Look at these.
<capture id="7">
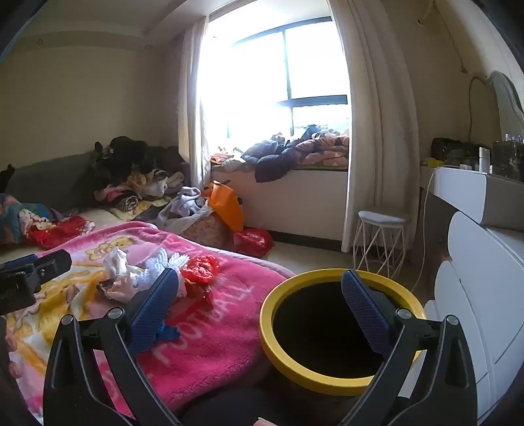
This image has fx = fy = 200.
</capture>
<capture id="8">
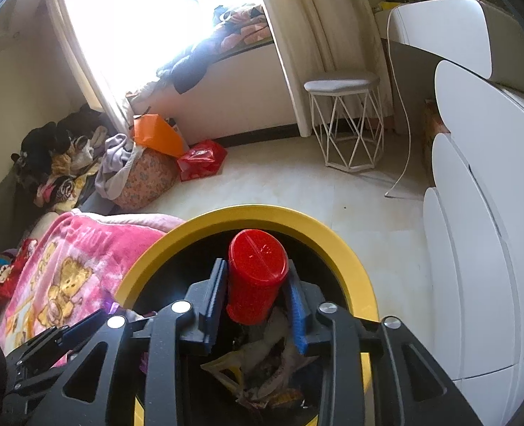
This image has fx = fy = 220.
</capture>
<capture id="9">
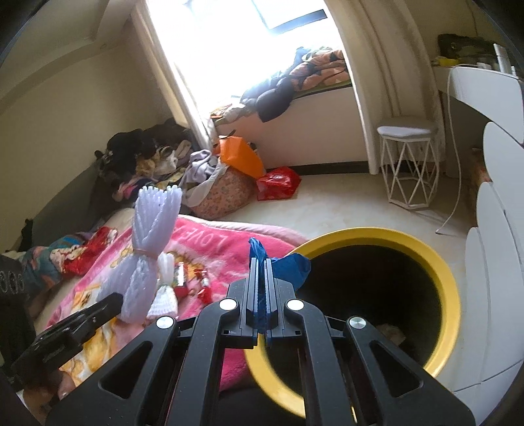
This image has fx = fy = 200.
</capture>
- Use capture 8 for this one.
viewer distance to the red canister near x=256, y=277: 9.7 cm.
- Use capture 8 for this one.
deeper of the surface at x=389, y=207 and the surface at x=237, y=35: The surface at x=237, y=35.
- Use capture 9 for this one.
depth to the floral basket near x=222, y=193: 154.6 cm.
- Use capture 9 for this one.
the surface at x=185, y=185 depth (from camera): 157.1 cm.
